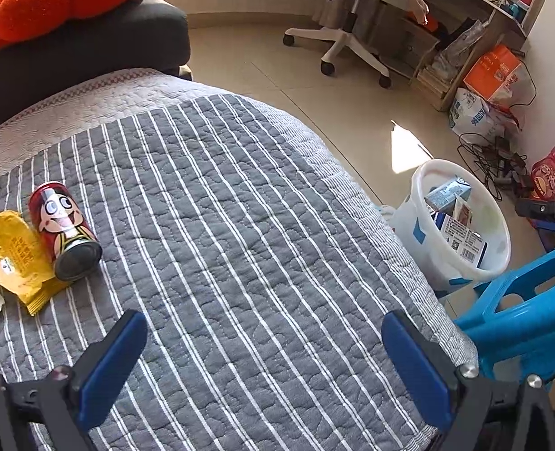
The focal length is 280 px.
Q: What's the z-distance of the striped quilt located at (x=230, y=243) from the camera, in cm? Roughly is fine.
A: 26 cm
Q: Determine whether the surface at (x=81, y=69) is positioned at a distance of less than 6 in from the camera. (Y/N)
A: N
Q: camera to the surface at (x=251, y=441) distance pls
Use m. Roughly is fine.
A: 0.17 m
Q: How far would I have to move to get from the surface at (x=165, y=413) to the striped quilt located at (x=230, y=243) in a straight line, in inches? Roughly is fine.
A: 6 in
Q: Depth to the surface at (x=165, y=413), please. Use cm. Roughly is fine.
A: 17 cm
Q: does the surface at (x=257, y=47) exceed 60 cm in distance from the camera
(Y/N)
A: Y
